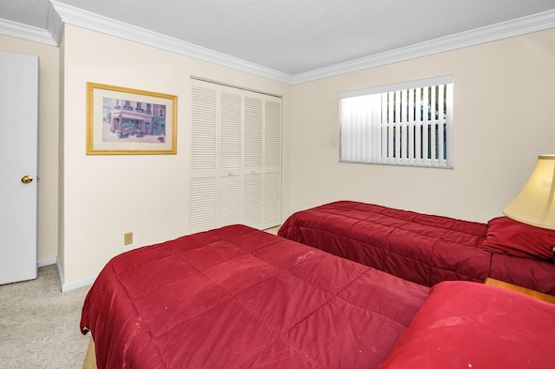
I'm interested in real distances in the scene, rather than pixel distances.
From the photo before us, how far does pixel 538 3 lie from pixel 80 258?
14.8 feet

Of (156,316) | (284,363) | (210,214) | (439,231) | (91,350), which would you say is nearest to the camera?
(284,363)

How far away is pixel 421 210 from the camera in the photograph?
3.33 meters

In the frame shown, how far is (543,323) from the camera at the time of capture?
85 cm

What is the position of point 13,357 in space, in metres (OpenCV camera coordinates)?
(-1.60, 1.05, 1.72)

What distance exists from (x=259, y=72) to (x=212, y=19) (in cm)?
145

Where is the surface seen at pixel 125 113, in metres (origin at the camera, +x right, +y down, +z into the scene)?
(-1.50, -0.70, 2.81)

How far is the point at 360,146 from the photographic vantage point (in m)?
3.85

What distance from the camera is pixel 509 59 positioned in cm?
274

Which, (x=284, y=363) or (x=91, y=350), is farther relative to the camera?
(x=91, y=350)

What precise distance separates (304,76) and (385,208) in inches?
99.4

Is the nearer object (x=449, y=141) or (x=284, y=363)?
(x=284, y=363)

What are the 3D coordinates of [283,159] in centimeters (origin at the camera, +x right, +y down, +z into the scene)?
(9, -41, 459)

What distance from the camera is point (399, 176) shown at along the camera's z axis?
3.50 meters

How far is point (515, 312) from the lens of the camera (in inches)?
35.3

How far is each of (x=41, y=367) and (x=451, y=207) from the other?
12.1 feet

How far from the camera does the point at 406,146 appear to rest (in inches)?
135

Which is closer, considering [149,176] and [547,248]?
[547,248]

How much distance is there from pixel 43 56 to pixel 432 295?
388cm

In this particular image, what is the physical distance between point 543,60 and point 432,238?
208 cm

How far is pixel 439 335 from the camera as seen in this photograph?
2.54ft

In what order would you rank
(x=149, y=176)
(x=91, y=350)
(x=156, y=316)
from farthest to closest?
(x=149, y=176), (x=91, y=350), (x=156, y=316)

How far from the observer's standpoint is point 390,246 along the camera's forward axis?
1997 mm
